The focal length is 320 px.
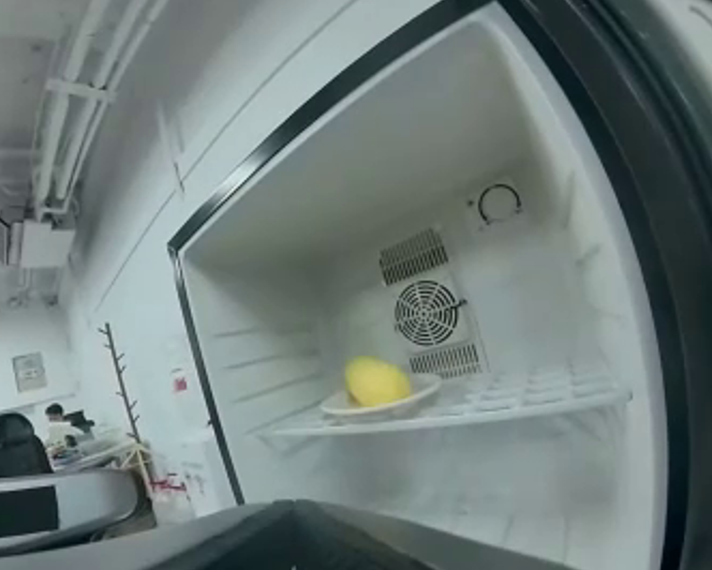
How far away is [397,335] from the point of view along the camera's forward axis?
1.402 feet

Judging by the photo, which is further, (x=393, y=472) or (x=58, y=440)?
(x=58, y=440)

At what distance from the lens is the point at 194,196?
1.444m

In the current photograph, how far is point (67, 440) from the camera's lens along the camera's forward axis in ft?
5.844

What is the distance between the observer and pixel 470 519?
31.9 centimetres

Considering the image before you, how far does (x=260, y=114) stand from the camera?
1194 millimetres

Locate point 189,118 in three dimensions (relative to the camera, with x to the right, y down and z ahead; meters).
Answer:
(-0.798, -0.874, 1.449)

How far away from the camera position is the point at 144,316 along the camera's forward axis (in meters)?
1.791

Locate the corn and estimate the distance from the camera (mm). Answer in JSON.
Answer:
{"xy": [372, 382], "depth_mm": 296}

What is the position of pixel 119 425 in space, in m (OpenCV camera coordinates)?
(-2.165, 1.252, 2.285)

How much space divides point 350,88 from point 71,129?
2338mm

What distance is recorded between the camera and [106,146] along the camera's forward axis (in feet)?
6.462

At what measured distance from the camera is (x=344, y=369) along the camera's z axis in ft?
1.557

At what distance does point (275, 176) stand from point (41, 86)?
2468mm

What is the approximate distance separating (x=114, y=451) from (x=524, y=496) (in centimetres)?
267.3

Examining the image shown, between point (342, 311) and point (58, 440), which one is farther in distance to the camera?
point (58, 440)

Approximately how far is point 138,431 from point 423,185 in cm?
274.7

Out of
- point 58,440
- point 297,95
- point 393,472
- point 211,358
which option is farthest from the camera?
point 58,440
